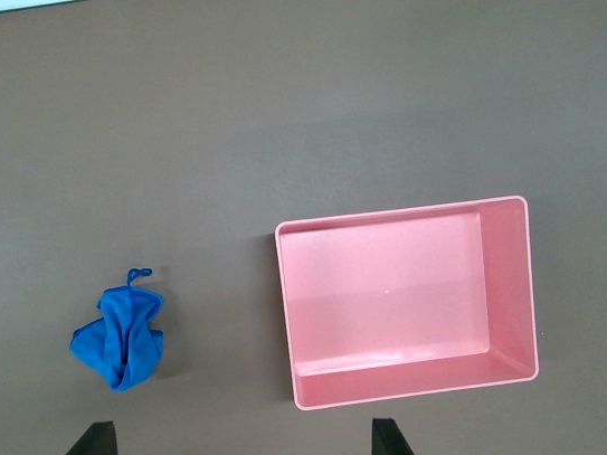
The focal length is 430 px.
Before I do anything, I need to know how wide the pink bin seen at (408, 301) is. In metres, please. ~0.33 m.
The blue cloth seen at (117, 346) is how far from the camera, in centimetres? ~57 cm.
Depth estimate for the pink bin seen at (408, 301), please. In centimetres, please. ~64 cm.
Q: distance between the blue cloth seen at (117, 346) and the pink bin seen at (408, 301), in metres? ~0.42 m.
